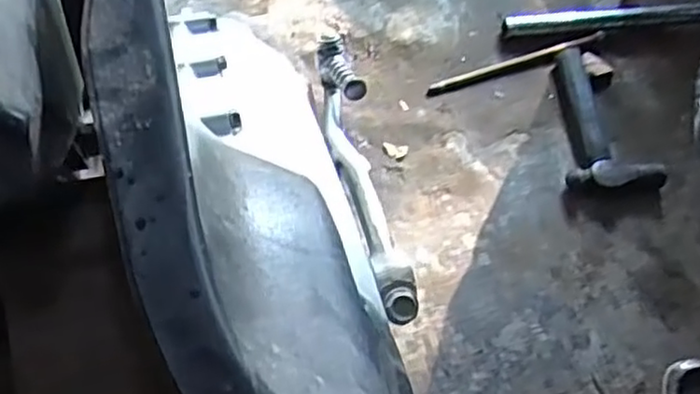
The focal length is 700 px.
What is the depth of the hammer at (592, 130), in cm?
84.4
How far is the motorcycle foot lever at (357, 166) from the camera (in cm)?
38.0
